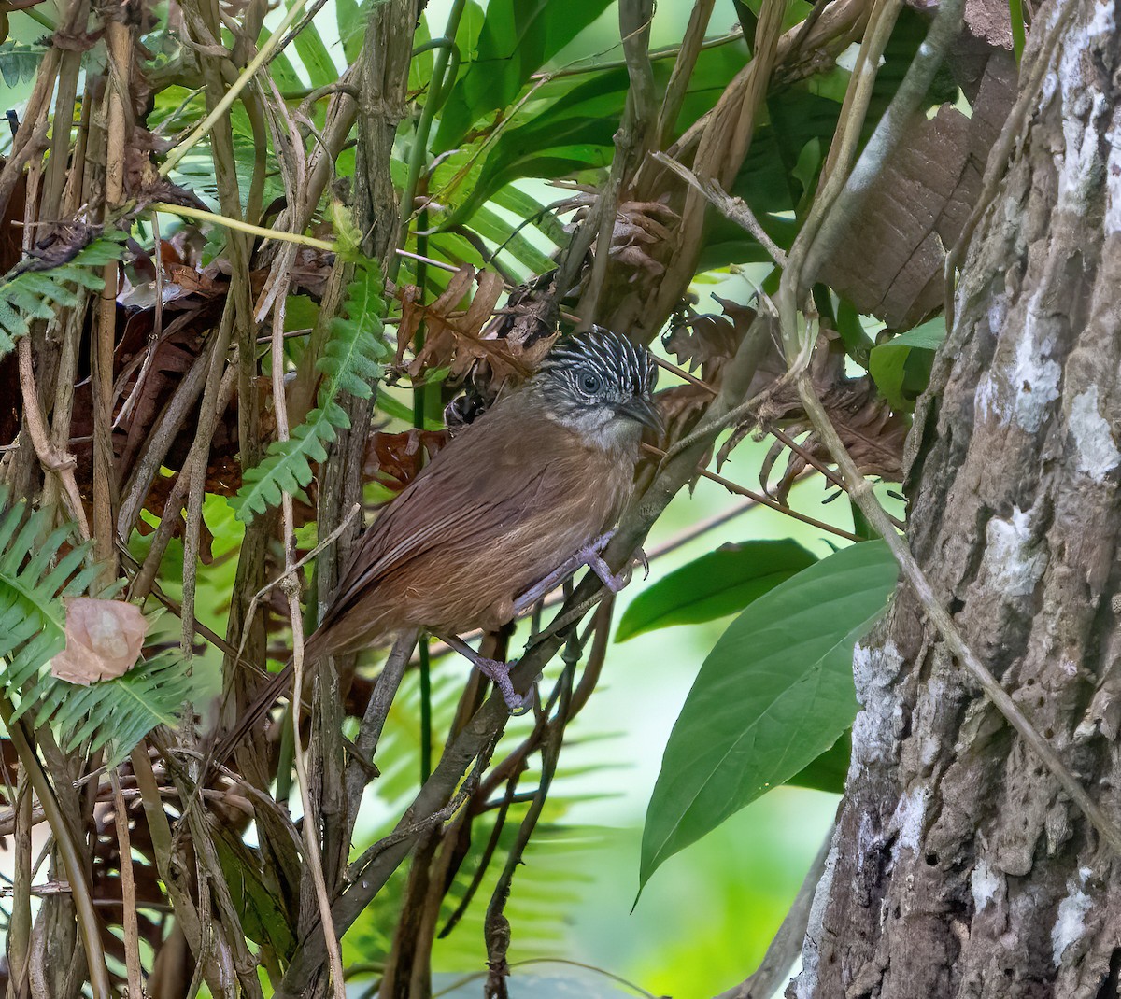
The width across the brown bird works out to 6.6 cm.
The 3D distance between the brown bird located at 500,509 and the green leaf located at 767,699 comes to 10.6 cm.
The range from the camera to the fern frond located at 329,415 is 37.9 cm.
